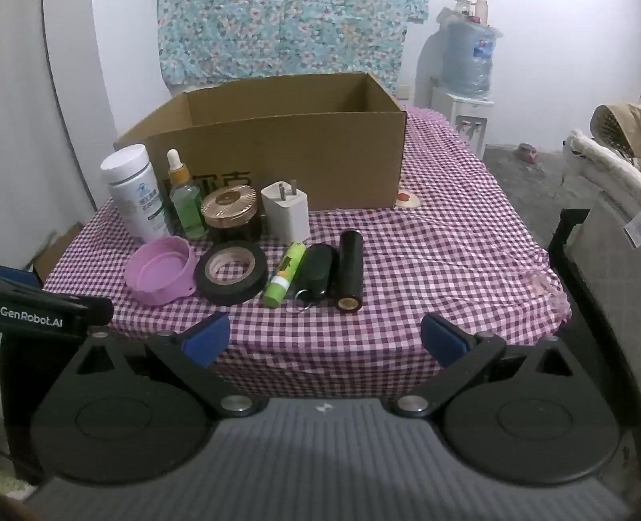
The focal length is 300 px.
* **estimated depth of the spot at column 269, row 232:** 0.322 meters
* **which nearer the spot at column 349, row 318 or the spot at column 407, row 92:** the spot at column 349, row 318
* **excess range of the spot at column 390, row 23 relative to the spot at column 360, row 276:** 0.972 meters
